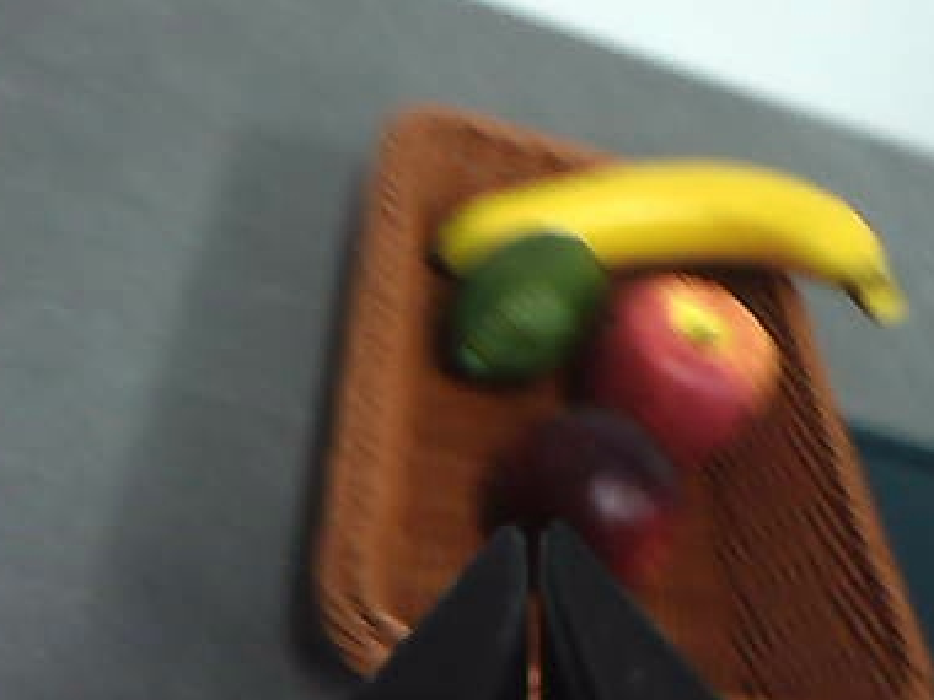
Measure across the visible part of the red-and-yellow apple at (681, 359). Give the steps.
Real span ~ 6.5 cm
Endpoints: (611, 308), (753, 413)
Apparent span = sqrt((753 - 611)**2 + (413 - 308)**2) = 177 px
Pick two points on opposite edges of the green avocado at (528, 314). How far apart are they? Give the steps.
Real span ~ 5.0 cm
Endpoints: (479, 265), (570, 356)
Apparent span = sqrt((570 - 479)**2 + (356 - 265)**2) = 129 px
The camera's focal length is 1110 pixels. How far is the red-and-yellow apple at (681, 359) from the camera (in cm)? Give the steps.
Depth = focal length * real span / apparent span = 1110 * 6.5 / 177 = 40.8 cm
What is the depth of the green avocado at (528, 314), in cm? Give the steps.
Depth = focal length * real span / apparent span = 1110 * 5.0 / 129 = 43.0 cm
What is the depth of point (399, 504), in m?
0.384
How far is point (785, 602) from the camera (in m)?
0.396
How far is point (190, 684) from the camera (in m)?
0.324
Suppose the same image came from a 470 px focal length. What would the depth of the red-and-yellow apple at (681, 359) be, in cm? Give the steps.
Depth = focal length * real span / apparent span = 470 * 6.5 / 177 = 17.3 cm
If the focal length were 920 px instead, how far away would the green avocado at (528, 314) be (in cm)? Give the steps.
Depth = focal length * real span / apparent span = 920 * 5.0 / 129 = 35.7 cm
